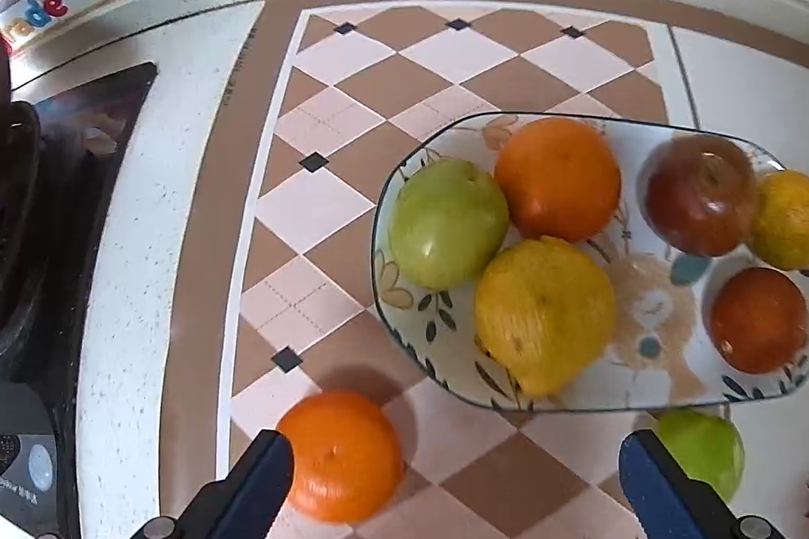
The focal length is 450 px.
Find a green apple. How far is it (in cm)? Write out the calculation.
Pixel: (446, 222)
Edge pixels: (409, 281), (481, 169)
Size in the image = √((481 − 409)² + (281 − 169)²) = 133 px
True size ≈ 5.9 cm
Distance from the camera = focal length × true size / size in the image = 450 × 5.9 / 133 = 20.0 cm
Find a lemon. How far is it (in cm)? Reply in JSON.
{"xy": [542, 312], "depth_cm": 16.9}
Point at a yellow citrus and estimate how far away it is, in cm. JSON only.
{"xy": [794, 218], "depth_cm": 18.6}
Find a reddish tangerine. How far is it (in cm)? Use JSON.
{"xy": [756, 318], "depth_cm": 17.9}
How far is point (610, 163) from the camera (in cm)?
20.1
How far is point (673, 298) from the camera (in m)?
0.231
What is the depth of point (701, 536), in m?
0.068
